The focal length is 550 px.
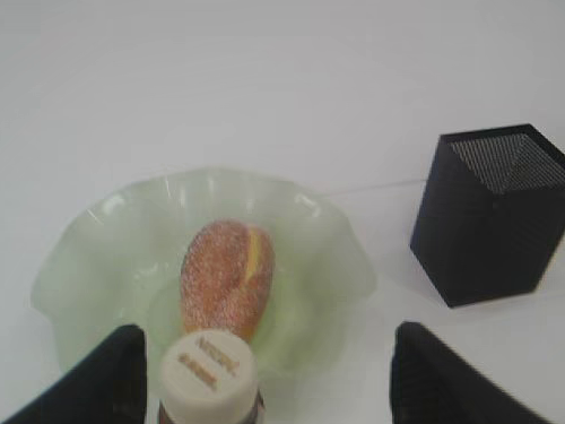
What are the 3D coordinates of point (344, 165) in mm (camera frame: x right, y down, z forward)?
(61, -46, 552)

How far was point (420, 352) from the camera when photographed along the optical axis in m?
0.103

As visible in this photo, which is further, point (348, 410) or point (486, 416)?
point (348, 410)

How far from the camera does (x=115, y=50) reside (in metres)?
0.738

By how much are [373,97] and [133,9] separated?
0.425 meters

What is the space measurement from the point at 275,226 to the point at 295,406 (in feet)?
0.462

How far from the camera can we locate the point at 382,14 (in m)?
0.856

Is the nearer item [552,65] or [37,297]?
[37,297]

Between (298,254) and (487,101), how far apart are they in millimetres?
363

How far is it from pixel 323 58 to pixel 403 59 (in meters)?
0.104

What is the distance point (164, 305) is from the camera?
1.319 ft

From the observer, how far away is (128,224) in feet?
1.350

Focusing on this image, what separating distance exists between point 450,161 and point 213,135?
28.1cm

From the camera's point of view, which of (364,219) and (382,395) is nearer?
(382,395)

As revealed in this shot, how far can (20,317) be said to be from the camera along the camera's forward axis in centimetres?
39.4

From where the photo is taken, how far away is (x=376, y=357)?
37.9cm

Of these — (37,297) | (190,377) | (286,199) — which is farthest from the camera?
(286,199)

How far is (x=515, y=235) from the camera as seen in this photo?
0.377 meters

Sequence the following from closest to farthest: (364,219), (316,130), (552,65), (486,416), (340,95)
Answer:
(486,416)
(364,219)
(316,130)
(340,95)
(552,65)

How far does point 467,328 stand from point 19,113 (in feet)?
1.665

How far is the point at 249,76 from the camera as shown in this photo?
2.277 feet

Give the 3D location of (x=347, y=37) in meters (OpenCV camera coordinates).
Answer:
(0.090, -0.244, 0.788)

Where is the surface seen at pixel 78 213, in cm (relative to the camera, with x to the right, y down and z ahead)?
(-18.0, 0.1, 48.4)
